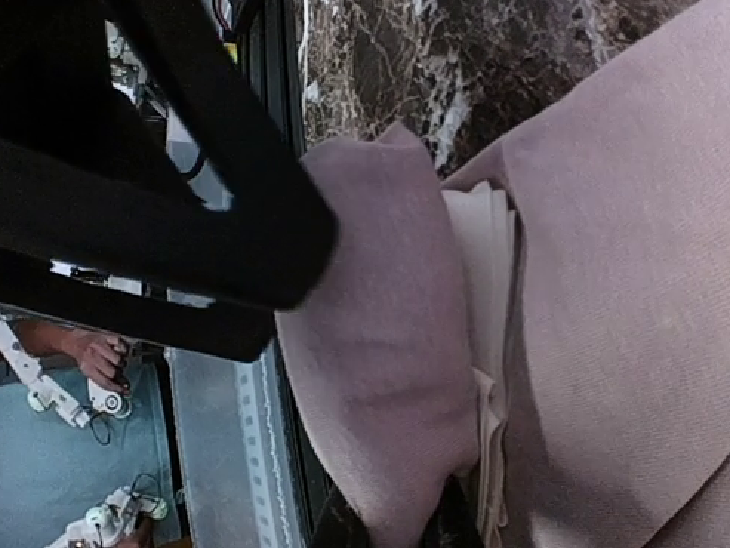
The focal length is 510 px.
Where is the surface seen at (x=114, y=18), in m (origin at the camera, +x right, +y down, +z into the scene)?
(-0.040, -0.040, 0.066)

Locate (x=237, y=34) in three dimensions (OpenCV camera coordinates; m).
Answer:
(-0.084, -0.154, 0.298)

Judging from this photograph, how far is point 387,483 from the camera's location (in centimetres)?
7.4

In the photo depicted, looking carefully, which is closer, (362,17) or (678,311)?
(678,311)

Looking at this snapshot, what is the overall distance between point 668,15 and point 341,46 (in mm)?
124

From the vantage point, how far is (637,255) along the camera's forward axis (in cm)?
6.7

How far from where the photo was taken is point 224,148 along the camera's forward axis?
66 millimetres

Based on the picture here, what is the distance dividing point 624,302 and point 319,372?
48mm

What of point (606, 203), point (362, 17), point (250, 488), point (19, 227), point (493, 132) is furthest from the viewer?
point (250, 488)

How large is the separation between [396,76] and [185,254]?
0.092m

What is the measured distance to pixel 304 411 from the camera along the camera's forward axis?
8.0cm

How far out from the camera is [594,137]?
0.073 meters

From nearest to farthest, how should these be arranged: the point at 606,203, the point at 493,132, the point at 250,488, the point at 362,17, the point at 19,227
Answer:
the point at 19,227 → the point at 606,203 → the point at 493,132 → the point at 362,17 → the point at 250,488

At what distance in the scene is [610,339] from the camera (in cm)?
7.2

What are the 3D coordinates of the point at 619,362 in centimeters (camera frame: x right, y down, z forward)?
(3.9, 1.4, 7.0)

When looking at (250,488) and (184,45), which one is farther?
(250,488)

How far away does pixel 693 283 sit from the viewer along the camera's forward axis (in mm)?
59

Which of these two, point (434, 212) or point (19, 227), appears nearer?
point (19, 227)

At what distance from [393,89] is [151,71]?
80 mm

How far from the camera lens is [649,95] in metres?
0.064

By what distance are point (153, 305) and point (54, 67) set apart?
0.195 feet

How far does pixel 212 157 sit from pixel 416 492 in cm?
5.9

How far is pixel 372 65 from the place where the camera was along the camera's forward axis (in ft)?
0.470
